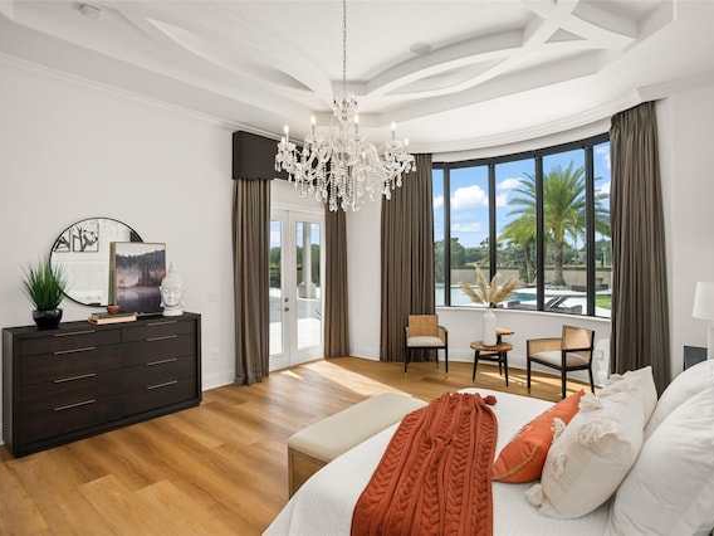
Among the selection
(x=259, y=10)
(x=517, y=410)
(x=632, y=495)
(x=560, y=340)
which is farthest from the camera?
(x=560, y=340)

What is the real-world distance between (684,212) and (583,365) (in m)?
1.71

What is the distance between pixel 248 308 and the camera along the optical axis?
194 inches

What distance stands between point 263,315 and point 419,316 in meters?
2.01

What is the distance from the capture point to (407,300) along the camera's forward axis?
5.80m

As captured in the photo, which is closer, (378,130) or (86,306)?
(86,306)

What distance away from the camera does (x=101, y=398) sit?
3.53 meters

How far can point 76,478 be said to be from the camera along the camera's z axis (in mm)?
2811

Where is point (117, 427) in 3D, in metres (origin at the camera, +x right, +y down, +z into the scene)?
(-2.04, 1.36, 3.62)

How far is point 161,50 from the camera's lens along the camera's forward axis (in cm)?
346

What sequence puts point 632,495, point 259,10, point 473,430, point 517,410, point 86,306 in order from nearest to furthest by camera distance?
point 632,495, point 473,430, point 517,410, point 259,10, point 86,306

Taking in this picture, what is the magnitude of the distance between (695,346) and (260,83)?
4646 millimetres

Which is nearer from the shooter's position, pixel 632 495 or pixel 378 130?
pixel 632 495

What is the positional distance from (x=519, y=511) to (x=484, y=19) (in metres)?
3.27

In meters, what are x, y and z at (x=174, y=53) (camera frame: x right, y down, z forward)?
(-1.50, -1.76, 3.47)

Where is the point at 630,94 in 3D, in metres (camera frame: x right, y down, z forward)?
(2.59, -1.64, 3.87)

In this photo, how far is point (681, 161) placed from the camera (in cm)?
362

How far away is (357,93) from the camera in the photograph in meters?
4.33

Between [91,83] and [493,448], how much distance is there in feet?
14.0

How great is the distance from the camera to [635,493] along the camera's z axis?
1301 millimetres

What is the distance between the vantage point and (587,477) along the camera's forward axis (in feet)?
4.57

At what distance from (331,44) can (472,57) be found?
1189 millimetres
